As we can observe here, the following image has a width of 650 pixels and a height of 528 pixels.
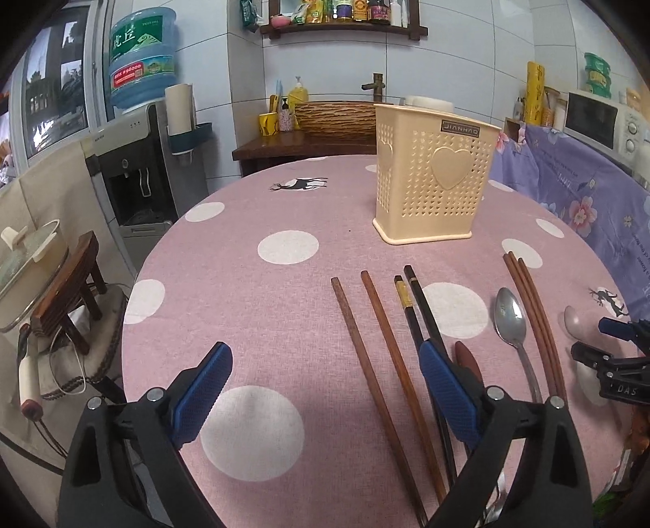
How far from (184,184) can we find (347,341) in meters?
0.847

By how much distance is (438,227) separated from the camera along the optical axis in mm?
276

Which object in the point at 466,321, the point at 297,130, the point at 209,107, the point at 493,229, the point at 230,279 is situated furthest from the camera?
the point at 297,130

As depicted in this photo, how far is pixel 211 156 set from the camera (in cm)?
83.3

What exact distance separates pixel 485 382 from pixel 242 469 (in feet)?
0.580

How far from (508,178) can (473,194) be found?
25.94 inches

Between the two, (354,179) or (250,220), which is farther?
(354,179)

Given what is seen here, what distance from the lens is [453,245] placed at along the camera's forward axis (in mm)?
280

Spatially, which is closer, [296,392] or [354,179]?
[296,392]

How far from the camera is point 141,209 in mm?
710

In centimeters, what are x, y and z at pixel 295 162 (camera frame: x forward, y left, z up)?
(55.6, 7.4, 26.5)

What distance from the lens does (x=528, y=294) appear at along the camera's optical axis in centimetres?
20.5

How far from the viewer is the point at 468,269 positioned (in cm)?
24.5

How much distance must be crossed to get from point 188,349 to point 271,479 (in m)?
0.122

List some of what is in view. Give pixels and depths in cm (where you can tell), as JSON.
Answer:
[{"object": "pot", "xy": [49, 276]}, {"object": "water dispenser", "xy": [138, 163]}, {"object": "metal spoon", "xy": [510, 317], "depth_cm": 17.1}, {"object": "basket", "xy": [337, 118], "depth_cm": 70.7}, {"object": "cream perforated utensil holder", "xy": [433, 179], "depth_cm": 23.1}, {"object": "pink dotted table", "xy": [284, 284], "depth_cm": 23.4}]

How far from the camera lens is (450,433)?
0.402 ft

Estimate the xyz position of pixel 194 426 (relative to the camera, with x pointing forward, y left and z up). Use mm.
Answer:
(65, 45, -53)

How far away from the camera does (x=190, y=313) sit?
206 millimetres
